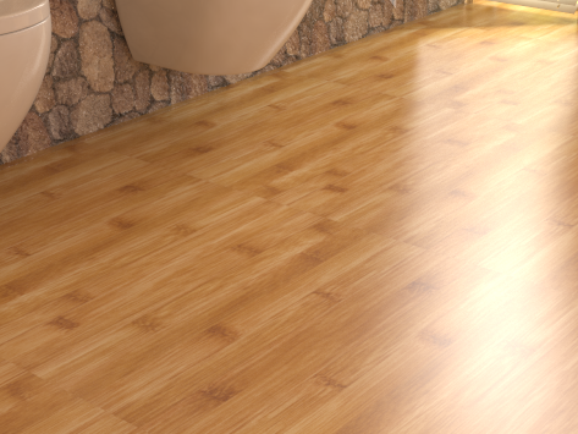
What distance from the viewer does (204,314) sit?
6.71 ft

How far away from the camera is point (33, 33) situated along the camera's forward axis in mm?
2114

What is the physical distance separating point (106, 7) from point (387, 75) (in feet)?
3.19

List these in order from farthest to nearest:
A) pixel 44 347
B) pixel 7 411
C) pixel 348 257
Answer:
pixel 348 257 → pixel 44 347 → pixel 7 411

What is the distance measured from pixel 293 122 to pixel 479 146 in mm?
528

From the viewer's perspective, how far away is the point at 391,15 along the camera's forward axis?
393 centimetres

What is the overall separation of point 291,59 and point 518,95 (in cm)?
75

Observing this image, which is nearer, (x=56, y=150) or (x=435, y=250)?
(x=435, y=250)

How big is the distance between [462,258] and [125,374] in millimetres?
777

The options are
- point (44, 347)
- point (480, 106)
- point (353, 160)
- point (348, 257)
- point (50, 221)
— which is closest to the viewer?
point (44, 347)

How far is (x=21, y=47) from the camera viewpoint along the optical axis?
2.09 metres

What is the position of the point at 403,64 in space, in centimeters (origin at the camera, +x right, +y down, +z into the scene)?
(37, -49, 357)

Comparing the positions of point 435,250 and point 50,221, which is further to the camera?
point 50,221

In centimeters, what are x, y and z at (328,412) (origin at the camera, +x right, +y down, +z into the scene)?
(6, 32, 174)

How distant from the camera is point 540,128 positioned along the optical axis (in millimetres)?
2977

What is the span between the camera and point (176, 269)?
222 cm

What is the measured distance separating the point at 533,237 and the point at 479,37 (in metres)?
1.68

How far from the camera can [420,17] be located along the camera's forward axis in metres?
4.08

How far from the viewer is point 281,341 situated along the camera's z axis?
1947 millimetres

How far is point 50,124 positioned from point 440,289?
1.22 metres

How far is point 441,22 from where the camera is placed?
4.06 m

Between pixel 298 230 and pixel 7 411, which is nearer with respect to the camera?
pixel 7 411

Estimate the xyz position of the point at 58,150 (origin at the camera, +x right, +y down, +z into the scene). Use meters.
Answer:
(-0.60, -0.17, 2.88)
